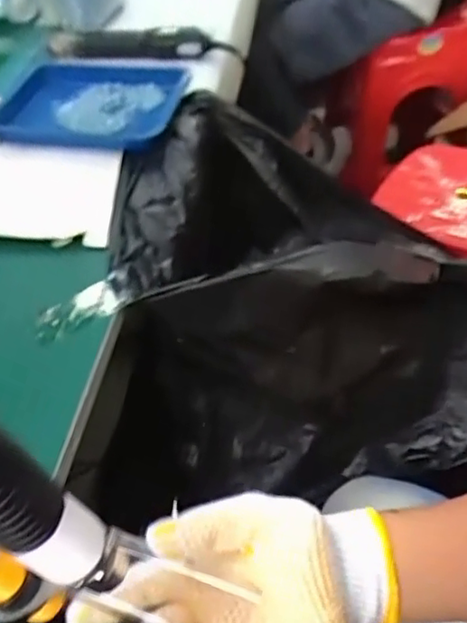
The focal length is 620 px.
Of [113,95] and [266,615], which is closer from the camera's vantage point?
[266,615]

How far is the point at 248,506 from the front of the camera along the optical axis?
0.350 meters

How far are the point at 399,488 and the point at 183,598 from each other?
342 millimetres

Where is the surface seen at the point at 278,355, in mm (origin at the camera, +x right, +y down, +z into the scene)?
(47, 46, 649)

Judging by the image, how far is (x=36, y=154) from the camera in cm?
72.4

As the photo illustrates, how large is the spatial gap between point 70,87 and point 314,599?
0.707 meters

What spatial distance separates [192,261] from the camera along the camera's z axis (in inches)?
39.06

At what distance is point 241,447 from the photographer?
0.736 m

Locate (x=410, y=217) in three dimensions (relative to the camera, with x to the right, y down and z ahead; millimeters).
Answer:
(312, -165, 1115)

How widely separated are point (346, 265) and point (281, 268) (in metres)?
0.083

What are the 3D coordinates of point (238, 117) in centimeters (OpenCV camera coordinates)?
(0.7, -23.6, 78.4)

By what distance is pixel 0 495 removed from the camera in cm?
18.5

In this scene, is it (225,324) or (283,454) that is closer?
(225,324)

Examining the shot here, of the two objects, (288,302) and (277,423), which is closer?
(288,302)

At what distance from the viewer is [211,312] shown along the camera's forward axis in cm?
60.9

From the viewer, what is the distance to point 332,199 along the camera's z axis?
0.805m

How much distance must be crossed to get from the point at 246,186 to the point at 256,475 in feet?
1.249

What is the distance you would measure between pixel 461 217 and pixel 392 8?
596 mm

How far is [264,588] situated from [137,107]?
61.4 cm

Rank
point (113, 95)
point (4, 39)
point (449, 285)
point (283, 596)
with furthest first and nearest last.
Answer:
point (4, 39) → point (113, 95) → point (449, 285) → point (283, 596)

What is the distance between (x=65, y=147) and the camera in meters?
0.729

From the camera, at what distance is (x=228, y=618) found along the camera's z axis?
0.348 metres

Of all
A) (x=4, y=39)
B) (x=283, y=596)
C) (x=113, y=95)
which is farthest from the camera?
(x=4, y=39)
